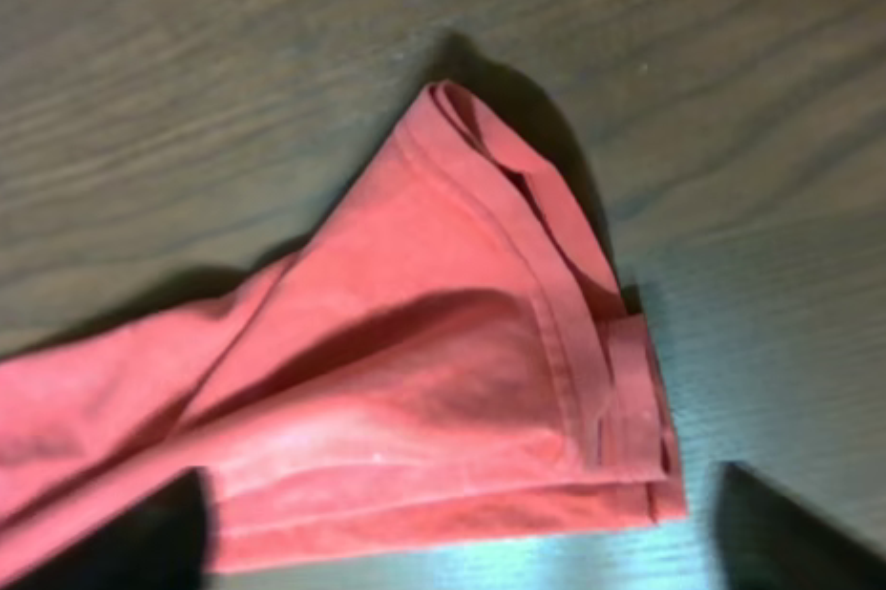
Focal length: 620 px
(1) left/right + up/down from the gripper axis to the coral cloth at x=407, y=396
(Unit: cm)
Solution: It's 2 centimetres left and 5 centimetres down.
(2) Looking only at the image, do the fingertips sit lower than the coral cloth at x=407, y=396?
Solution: Yes.
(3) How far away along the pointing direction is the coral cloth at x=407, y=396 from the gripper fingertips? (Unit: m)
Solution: About 0.11 metres.
